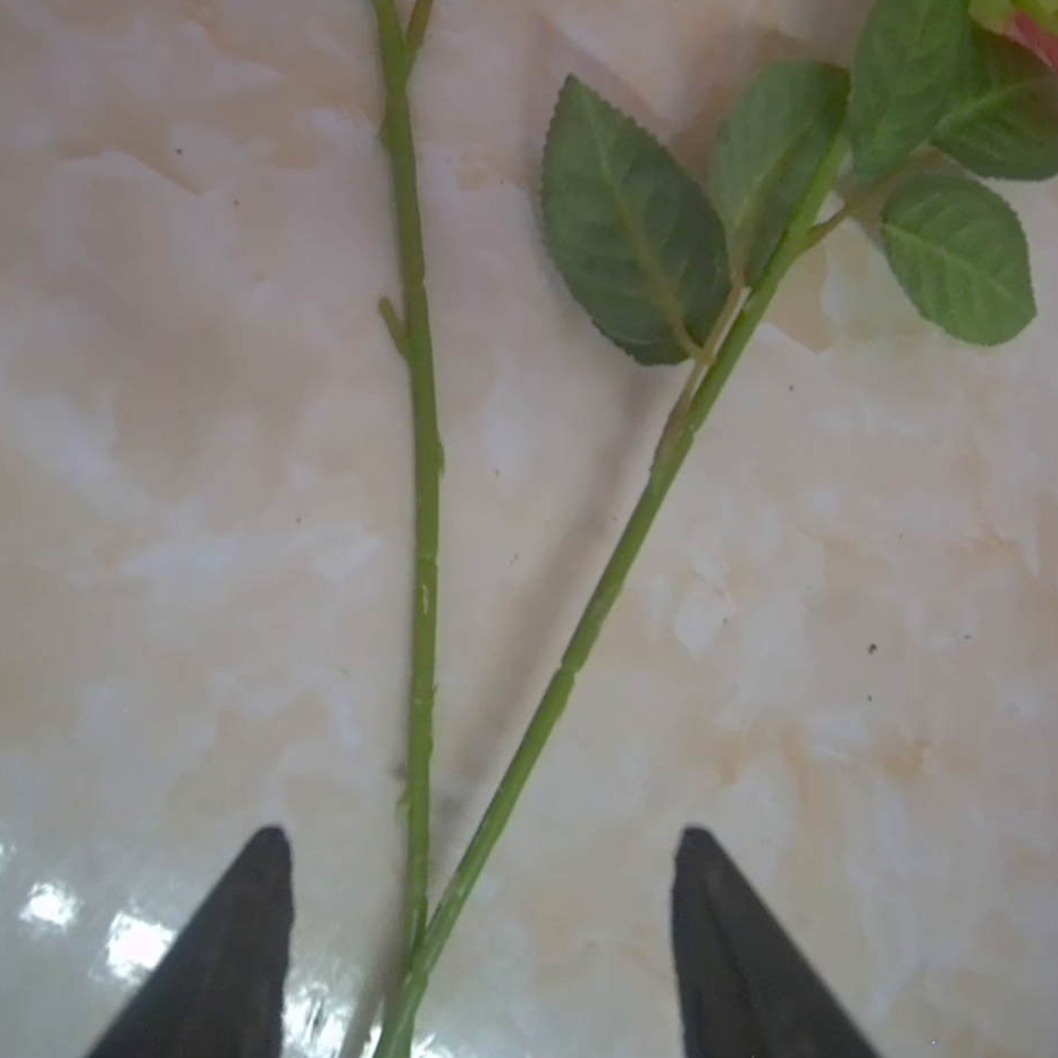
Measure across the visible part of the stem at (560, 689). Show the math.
Physical size ≈ 21.6 cm
Edges: (378, 1056), (835, 140)
Apparent size = sqrt((835 - 378)^2 + (1056 - 140)^2) = 1024 px
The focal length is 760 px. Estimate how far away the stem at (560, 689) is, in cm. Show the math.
Distance from the camera = focal length * physical size / apparent size = 760 * 21.6 / 1024 = 16.0 cm
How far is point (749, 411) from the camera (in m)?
0.19
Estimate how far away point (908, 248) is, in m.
0.18
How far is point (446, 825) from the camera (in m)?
0.17
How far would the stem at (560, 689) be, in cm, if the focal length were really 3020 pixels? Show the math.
Distance from the camera = focal length * physical size / apparent size = 3020 * 21.6 / 1024 = 63.7 cm
